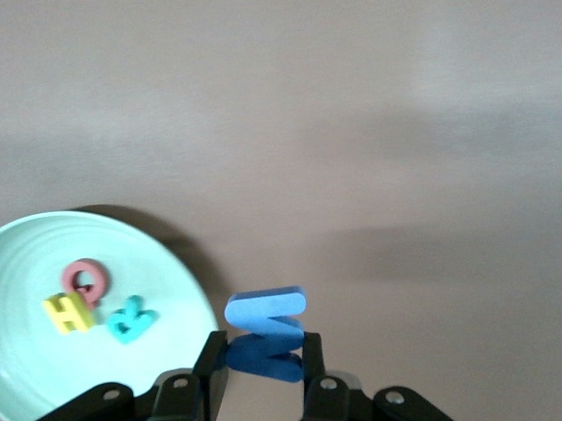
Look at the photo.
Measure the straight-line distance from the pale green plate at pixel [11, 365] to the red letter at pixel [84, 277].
Approximately 9.9 cm.
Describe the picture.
A black gripper holds a blue foam letter above a plain greyish surface, beside a pale mint plate with pink, yellow and teal letters on it.
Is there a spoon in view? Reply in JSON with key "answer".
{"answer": "no"}
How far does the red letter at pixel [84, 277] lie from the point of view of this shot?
Approximately 28.6 cm.
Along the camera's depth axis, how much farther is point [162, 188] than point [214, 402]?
Approximately 14.4 cm.
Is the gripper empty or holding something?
Holding something
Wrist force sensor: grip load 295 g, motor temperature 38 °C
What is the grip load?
295 g
